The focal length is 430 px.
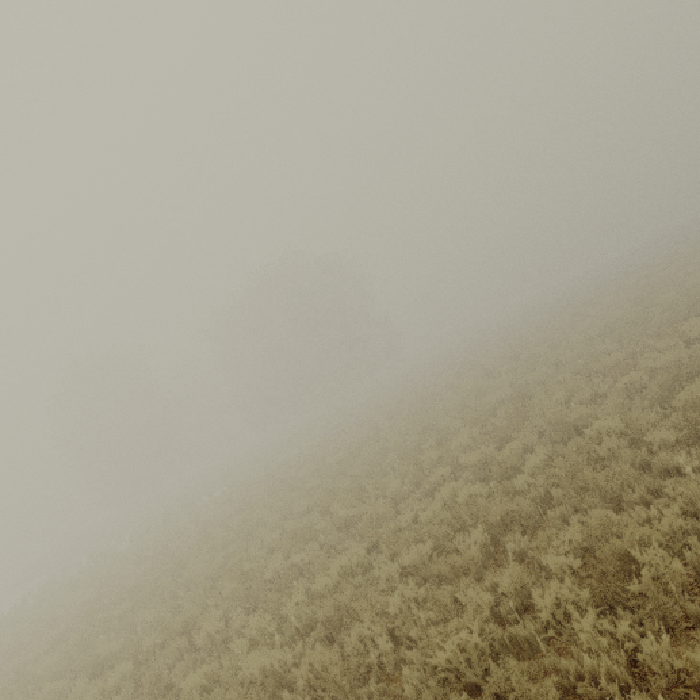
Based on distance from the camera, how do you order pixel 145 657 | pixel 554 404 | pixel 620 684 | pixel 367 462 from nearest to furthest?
pixel 620 684 < pixel 145 657 < pixel 554 404 < pixel 367 462

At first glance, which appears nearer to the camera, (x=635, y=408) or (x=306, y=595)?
(x=306, y=595)

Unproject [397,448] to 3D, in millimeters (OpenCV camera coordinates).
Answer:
(1605, 3521, 15087)

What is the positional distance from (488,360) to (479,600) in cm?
1986

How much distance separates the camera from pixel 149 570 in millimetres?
15341

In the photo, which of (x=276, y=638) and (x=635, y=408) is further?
(x=635, y=408)

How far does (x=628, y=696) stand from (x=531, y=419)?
7951 mm

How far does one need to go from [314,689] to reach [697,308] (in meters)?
14.5

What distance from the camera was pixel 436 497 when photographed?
9.11 m

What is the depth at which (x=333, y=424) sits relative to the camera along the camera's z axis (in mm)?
33863

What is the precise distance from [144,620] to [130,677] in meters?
1.87

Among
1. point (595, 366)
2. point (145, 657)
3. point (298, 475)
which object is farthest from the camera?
point (298, 475)

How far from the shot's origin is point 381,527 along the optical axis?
9795 mm

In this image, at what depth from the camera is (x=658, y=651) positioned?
12.7ft

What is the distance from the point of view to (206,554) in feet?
42.9

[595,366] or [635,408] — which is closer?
[635,408]

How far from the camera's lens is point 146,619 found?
973 cm

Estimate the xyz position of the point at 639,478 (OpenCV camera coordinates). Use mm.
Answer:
(4280, 1943, 6571)

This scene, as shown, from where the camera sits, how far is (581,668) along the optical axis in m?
4.13
